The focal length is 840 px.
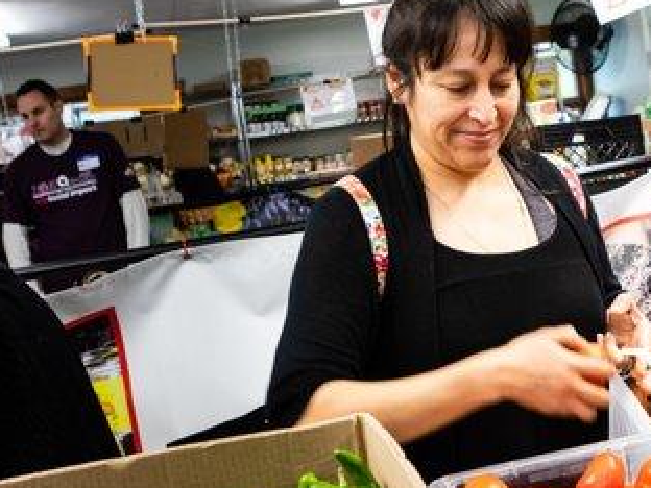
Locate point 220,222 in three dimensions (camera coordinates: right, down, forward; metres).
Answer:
(-0.84, -0.18, 6.93)

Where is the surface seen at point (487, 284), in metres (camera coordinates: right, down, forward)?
(0.27, 0.07, 1.36)

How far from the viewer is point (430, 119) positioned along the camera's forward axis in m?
1.37

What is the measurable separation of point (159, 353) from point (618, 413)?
1539 mm

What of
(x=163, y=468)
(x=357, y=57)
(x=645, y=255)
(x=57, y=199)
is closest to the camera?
(x=163, y=468)

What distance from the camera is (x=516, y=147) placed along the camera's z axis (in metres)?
1.61

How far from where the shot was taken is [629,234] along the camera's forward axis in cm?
251

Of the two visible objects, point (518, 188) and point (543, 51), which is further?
point (543, 51)

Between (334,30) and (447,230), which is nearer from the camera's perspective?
(447,230)

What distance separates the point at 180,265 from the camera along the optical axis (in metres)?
2.40

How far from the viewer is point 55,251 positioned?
4.85 metres

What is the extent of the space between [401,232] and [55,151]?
3872 mm

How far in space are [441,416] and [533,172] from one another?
58 cm

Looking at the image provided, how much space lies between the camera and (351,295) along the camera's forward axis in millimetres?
1301

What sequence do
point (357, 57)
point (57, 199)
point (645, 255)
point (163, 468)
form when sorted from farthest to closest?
1. point (357, 57)
2. point (57, 199)
3. point (645, 255)
4. point (163, 468)

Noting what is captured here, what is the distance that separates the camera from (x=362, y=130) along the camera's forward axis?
11.4 m

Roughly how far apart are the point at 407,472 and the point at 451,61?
75cm

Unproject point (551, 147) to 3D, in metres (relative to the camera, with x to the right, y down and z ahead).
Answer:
(1.14, -0.49, 4.15)

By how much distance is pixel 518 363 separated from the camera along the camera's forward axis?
3.69 ft

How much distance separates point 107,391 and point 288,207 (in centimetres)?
411

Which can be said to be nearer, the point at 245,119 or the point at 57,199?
the point at 57,199

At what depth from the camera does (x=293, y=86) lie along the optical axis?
419 inches

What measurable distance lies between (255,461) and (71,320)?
1525 mm
